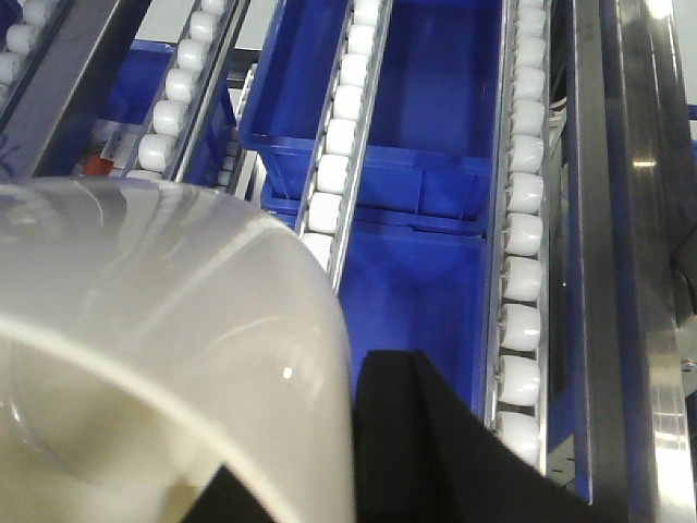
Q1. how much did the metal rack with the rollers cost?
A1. can't tell, a photo doesn't show what it cost.

Q2. how far between the spot at (164, 361) and the surface at (588, 28)
A rough figure will do. Don't use digits.
A2. Five hundred twenty millimetres

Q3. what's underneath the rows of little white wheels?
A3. blue plastic bins

Q4. Pick the nearer of the surface at (191, 292) and the surface at (424, 343).
A4. The surface at (191, 292)

Q5. Between the spot at (164, 361) and the surface at (588, 28), how much farther out is the latter? A rough figure will do. Don't use digits.
A5. Four hundred fifteen millimetres

Q6. Estimate how far from the lens the surface at (212, 298) is. A rough figure will do. Don't use digits.
A6. Eighty-six millimetres

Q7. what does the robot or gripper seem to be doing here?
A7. it seems to be working over a roller rack, maybe to pick or place something, though the exact task isn't clear.

